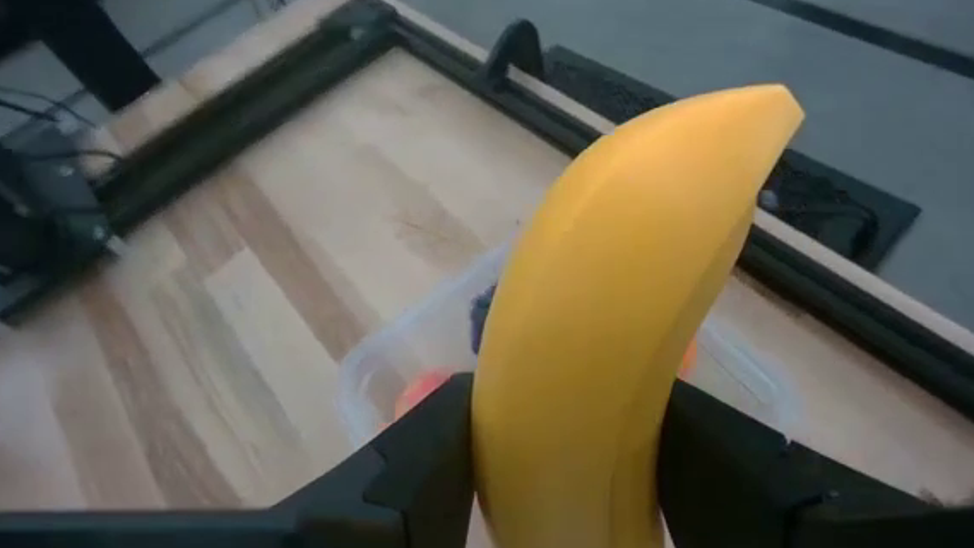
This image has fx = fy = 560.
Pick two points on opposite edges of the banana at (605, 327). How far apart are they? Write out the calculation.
Physical size ≈ 2.9 cm
Edges: (495, 294), (683, 351)
Apparent size = sqrt((683 - 495)^2 + (351 - 294)^2) = 196 px
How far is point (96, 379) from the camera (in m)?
0.40
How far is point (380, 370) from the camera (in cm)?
29.5
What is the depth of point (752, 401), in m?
0.27
